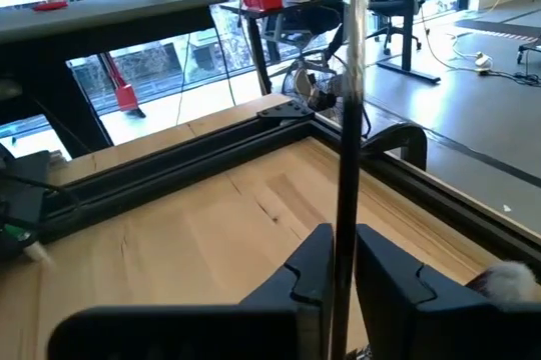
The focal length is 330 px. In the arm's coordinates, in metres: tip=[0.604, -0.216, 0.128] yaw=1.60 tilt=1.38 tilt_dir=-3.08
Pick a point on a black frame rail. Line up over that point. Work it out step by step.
Black frame rail: at (190, 159)
Where the gripper would land: (348, 235)
Error right in the picture ≈ -0.180 m
Error up in the picture ≈ 0.265 m
Picture right, in the arm's axes = (cos(yaw), sin(yaw)) = (cos(1.60), sin(1.60)) = (-0.029, 1.000)
Picture up, in the arm's axes = (-sin(yaw), cos(yaw)) = (-1.000, -0.029)
Move = error right * picture right + error up * picture up = -0.180 * (-0.029, 1.000) + 0.265 * (-1.000, -0.029) = (-0.260, -0.188) m
New position = tip + move = (0.604, -0.216) + (-0.260, -0.188) = (0.344, -0.404) m
Distance to move = sqrt((-0.260)^2 + (-0.188)^2) = 0.321 m
Lined up to begin with (within 0.02 m)? 0.321 >= 0.02, so no
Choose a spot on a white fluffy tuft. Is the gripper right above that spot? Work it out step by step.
White fluffy tuft: at (507, 282)
Where the gripper would land: (348, 235)
Error right in the picture ≈ 0.045 m
Error up in the picture ≈ -0.016 m
Picture right, in the arm's axes = (cos(yaw), sin(yaw)) = (cos(1.60), sin(1.60)) = (-0.029, 1.000)
Picture up, in the arm's axes = (-sin(yaw), cos(yaw)) = (-1.000, -0.029)
Move = error right * picture right + error up * picture up = 0.045 * (-0.029, 1.000) + (-0.016) * (-1.000, -0.029) = (0.015, 0.045) m
New position = tip + move = (0.604, -0.216) + (0.015, 0.045) = (0.619, -0.171) m
Distance to move = sqrt(0.015^2 + 0.045^2) = 0.047 m
Lined up (within 0.02 m)? 0.047 >= 0.02, so no
